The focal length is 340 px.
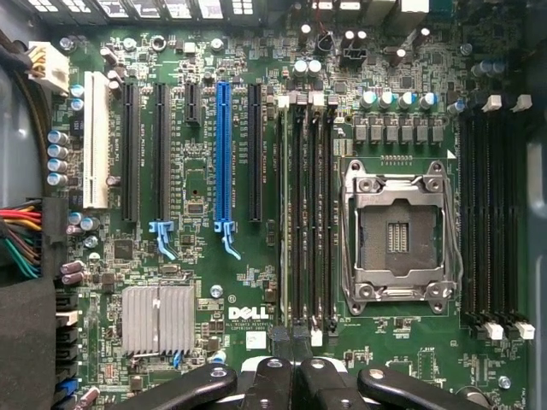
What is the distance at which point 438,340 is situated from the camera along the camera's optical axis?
0.23 m

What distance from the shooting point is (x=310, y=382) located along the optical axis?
89 mm

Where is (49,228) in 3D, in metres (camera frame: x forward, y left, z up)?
(0.204, 0.136, -0.012)

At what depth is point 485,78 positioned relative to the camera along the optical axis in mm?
234

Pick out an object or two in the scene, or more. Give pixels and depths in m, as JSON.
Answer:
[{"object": "motherboard", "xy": [257, 286], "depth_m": 0.227}]

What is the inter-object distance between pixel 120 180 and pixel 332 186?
0.459 feet

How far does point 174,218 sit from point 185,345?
0.08 meters

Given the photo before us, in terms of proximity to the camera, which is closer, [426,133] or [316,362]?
[316,362]

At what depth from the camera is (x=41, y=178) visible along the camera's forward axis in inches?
8.76

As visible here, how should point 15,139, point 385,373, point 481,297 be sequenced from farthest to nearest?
point 481,297
point 15,139
point 385,373

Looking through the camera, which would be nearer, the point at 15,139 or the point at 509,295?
the point at 15,139

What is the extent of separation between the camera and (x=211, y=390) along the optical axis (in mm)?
82

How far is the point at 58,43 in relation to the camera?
0.23 meters

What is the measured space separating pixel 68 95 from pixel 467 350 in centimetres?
32.3

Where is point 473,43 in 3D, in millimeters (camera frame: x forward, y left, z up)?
(234, -142, 116)

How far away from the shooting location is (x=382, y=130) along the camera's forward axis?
9.04 inches

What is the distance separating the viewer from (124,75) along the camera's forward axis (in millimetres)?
226

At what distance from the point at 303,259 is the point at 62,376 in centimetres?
17.1
